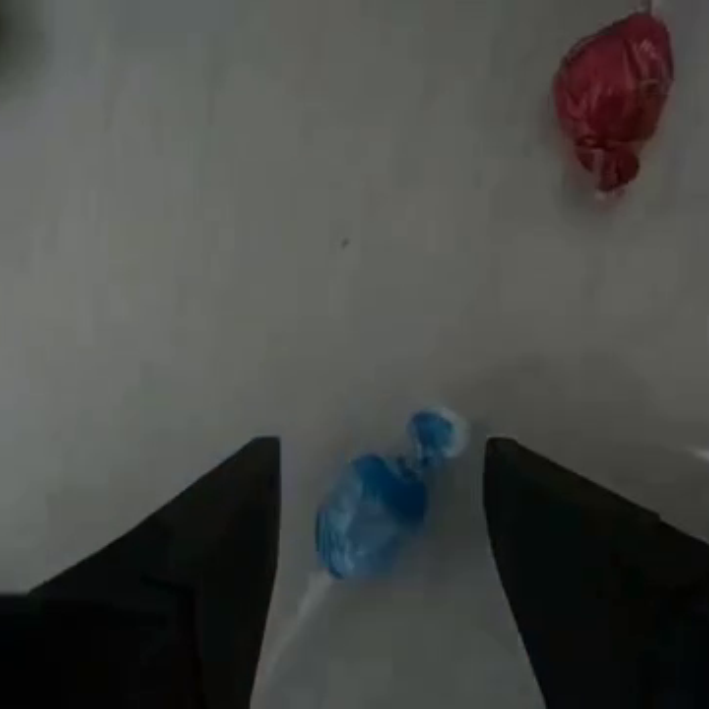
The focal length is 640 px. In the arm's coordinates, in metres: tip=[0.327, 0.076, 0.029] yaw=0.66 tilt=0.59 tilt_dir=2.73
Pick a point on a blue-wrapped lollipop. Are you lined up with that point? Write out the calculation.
Blue-wrapped lollipop: pixel (371, 507)
Spot straight below the gripper: (424, 469)
Offset right in the image ≈ -0.010 m
Offset up in the image ≈ -0.008 m
Image right, in the arm's axes = (cos(yaw), sin(yaw)) = (cos(0.66), sin(0.66)) = (0.790, 0.613)
Image up, in the arm's axes = (-sin(yaw), cos(yaw)) = (-0.613, 0.790)
Move = offset right × image right + offset up × image up = -0.010 × (0.790, 0.613) + (-0.008) × (-0.613, 0.790) = (-0.003, -0.012) m
Target = tip + move = (0.327, 0.076) + (-0.003, -0.012) = (0.324, 0.064) m
Length of the move = √((-0.003)² + (-0.012)²) = 0.012 m
Lined up (within 0.02 m)? 0.012 < 0.02, so yes
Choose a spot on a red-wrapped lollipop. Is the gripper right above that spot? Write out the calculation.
Red-wrapped lollipop: pixel (611, 97)
Spot straight below the gripper: (424, 469)
Offset right in the image ≈ 0.041 m
Offset up in the image ≈ 0.071 m
Image right, in the arm's axes = (cos(yaw), sin(yaw)) = (cos(0.66), sin(0.66)) = (0.790, 0.613)
Image up, in the arm's axes = (-sin(yaw), cos(yaw)) = (-0.613, 0.790)
Move = offset right × image right + offset up × image up = 0.041 × (0.790, 0.613) + 0.071 × (-0.613, 0.790) = (-0.011, 0.081) m
Target = tip + move = (0.327, 0.076) + (-0.011, 0.081) = (0.316, 0.157) m
Length of the move = √((-0.011)² + 0.081²) = 0.082 m
Lined up (within 0.02 m)? 0.082 ≥ 0.02, so no
